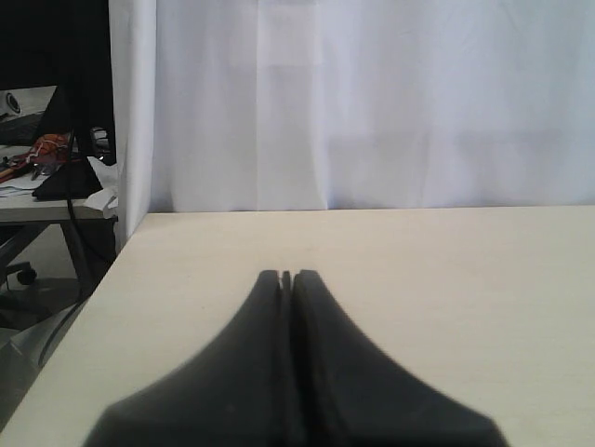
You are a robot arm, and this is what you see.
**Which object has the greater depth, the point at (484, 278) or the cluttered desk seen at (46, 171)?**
It would be the cluttered desk seen at (46, 171).

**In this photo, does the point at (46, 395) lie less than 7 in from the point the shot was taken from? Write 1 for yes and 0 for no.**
0

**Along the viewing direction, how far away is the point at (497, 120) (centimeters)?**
Its depth is about 64.1 cm.

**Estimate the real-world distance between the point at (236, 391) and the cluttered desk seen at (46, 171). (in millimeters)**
Roughly 1008 mm in a straight line.

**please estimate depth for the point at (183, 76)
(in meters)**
Depth: 0.633 m.

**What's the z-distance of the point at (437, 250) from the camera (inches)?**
Roughly 22.5 in.

